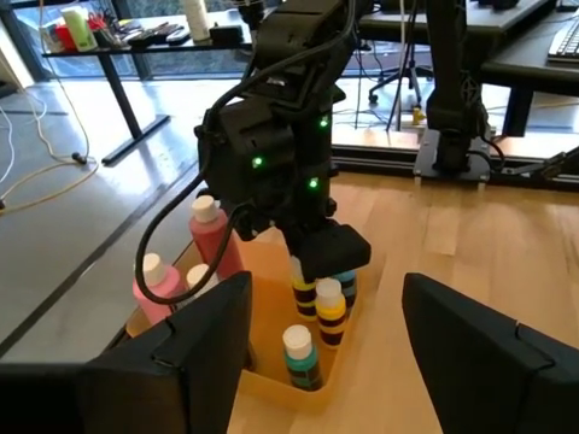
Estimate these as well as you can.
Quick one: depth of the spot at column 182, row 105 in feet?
Approximately 11.3 feet.
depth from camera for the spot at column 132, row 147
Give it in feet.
Approximately 9.9 feet.
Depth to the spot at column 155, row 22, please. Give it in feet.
Approximately 8.0 feet.
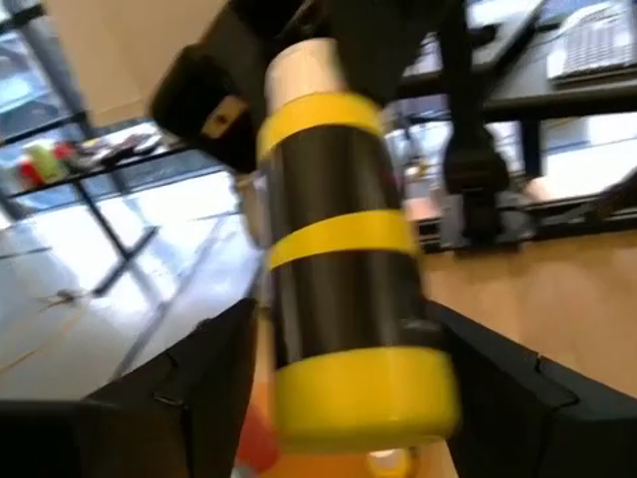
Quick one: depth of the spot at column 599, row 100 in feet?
Approximately 2.7 feet.
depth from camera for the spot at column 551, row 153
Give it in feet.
Approximately 8.3 feet.
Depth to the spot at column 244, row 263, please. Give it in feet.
Approximately 8.2 feet.
